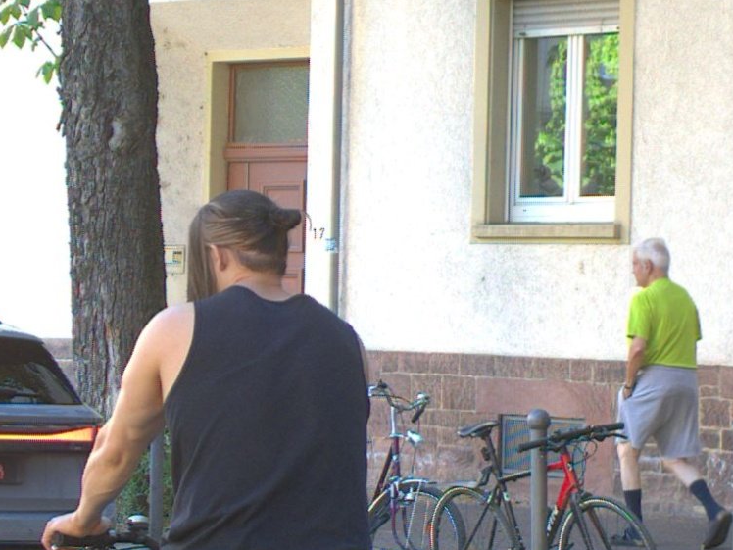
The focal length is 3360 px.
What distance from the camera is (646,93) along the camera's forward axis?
21.7 m

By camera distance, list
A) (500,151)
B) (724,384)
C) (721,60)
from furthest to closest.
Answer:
(500,151), (721,60), (724,384)

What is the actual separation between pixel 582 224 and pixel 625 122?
399 cm

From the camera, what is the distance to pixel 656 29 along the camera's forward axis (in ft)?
71.4

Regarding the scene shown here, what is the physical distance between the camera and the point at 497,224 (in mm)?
22903

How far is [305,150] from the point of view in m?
25.4

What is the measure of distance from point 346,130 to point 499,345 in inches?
85.4

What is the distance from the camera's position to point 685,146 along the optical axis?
849 inches

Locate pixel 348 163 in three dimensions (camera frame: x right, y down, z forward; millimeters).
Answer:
(-127, -789, 23978)

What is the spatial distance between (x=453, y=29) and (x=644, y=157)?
217 cm

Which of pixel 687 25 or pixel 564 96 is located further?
pixel 564 96

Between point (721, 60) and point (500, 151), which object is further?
point (500, 151)

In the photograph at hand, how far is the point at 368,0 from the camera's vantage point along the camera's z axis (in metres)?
23.7

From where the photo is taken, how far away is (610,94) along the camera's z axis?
2242 cm

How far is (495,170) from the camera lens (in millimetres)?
22915

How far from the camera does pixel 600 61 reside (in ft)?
73.7

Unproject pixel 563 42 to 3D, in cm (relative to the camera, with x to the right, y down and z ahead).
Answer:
(135, -157, 2304)

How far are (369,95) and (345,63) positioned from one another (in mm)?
418

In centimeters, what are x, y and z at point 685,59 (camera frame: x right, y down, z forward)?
(205, -137, 2162)

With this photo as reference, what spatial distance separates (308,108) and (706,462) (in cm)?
763

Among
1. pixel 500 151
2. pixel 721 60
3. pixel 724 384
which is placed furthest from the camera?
pixel 500 151

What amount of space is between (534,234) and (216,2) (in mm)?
3838
